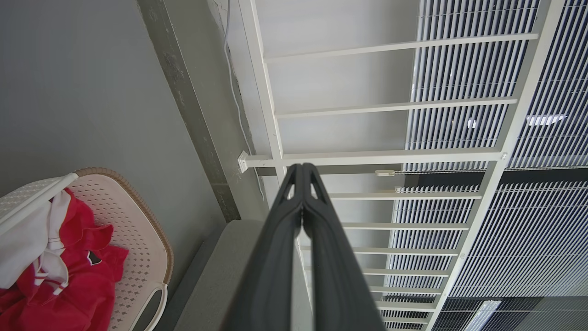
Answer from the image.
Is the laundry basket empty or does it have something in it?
It has some clothes or cloth in it.
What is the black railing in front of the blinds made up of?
The railing is white, not black, and is made up of bars.
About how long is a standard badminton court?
A standard badminton court is about 13.4 meters long.
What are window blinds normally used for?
They are used to block or control light coming through a window and to give privacy.
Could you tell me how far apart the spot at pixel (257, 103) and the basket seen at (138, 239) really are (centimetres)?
74.1 centimeters
